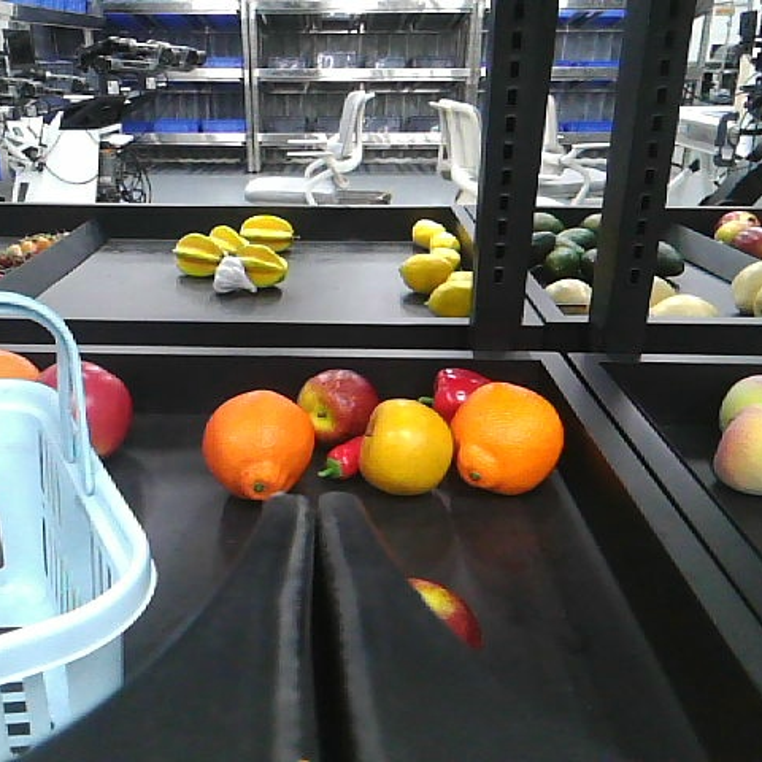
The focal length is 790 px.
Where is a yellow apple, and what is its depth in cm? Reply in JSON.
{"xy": [405, 446], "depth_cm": 63.3}
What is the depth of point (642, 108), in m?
0.716
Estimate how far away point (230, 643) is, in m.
0.077
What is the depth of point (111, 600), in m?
0.310
